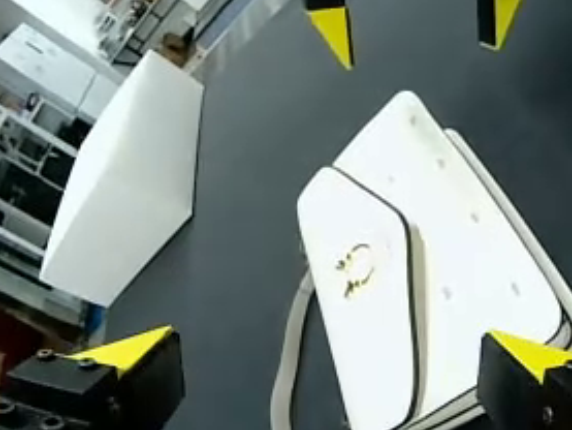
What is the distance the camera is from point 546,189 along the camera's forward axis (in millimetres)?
240

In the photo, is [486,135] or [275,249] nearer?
[486,135]

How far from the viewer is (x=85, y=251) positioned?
65.7 cm

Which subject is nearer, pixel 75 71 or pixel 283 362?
pixel 283 362

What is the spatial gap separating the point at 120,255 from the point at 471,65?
574 mm

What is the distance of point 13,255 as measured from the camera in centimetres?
276.9

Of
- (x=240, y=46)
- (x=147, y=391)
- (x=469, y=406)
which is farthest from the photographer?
(x=240, y=46)

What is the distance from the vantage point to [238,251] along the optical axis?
0.49m

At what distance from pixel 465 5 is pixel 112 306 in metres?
0.72

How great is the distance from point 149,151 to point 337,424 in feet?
1.62

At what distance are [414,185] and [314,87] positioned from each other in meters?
0.30

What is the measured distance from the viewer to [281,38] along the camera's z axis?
0.69 m

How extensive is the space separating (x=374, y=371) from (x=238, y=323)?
234 mm

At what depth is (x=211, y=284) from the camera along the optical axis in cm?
50.3

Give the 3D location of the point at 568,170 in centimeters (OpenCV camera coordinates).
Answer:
(17.6, -2.6, 23.1)

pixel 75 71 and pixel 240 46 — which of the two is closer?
pixel 240 46

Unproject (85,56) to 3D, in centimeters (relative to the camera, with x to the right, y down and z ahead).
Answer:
(-261.2, -196.3, 493.6)

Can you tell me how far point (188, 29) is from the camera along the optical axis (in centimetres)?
494.5

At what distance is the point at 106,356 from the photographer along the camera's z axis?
0.09 meters

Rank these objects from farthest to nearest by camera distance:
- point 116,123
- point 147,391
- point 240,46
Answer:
point 240,46
point 116,123
point 147,391

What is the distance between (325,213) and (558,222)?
0.16 meters

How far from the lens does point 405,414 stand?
190mm

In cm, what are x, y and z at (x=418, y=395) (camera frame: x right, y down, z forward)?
(6.2, 8.9, 19.3)
